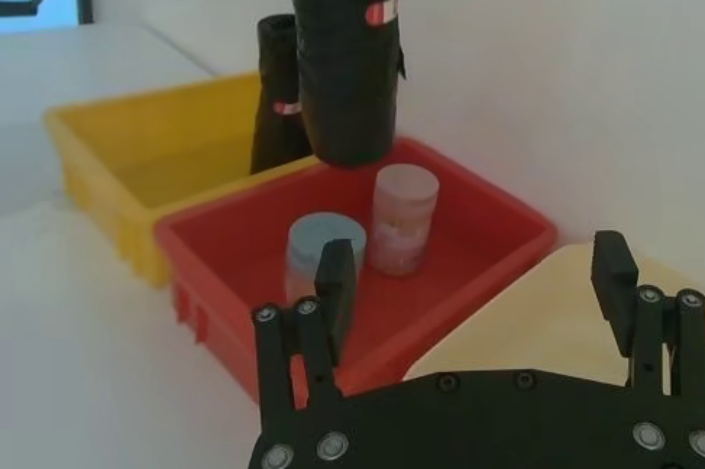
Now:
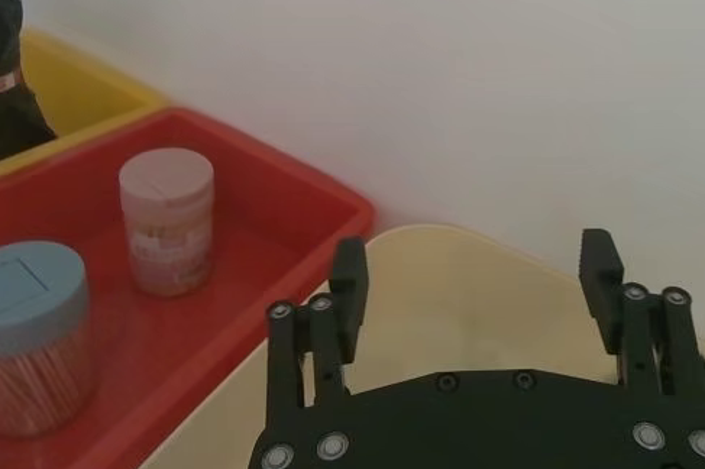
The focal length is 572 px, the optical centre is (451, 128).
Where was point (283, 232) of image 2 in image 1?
[476, 243]
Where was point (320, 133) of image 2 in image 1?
[517, 166]
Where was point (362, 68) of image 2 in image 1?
[560, 117]
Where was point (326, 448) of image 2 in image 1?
on the gripper
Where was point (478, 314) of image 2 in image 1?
hidden
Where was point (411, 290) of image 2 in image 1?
[582, 300]
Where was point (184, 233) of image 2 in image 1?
[415, 228]
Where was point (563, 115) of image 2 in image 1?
out of view
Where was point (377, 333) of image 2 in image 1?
[551, 331]
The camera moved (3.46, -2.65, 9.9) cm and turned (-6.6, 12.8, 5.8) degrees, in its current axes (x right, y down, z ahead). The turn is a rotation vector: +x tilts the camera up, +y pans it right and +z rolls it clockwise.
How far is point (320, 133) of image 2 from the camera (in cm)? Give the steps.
Same point in image 1: (517, 166)
Lens distortion: small
With the camera's turn undone = (517, 166) rotated by (6.6, -12.8, -5.8) degrees = (389, 100)
Shift in x = 389 - 320 = 69 px
Pixels from centre = 389 - 451 = -62 px
Depth = (focal length * move right - pixels from centre * move ahead) / shift = (572 * 3.46 - (-62) * 9.9) / 69 = (1979.12 - (-613.8)) / 69 = 2592.92 / 69 = 37.6 cm
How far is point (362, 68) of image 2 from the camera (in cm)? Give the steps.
Same point in image 1: (560, 117)
Lens distortion: small
With the camera's turn undone = (560, 117) rotated by (6.6, -12.8, -5.8) degrees = (426, 47)
Shift in x = 426 - 362 = 64 px
Pixels from centre = 426 - 451 = -25 px
Depth = (focal length * move right - pixels from centre * move ahead) / shift = (572 * 3.46 - (-25) * 9.9) / 64 = (1979.12 - (-247.5)) / 64 = 2226.62 / 64 = 34.8 cm
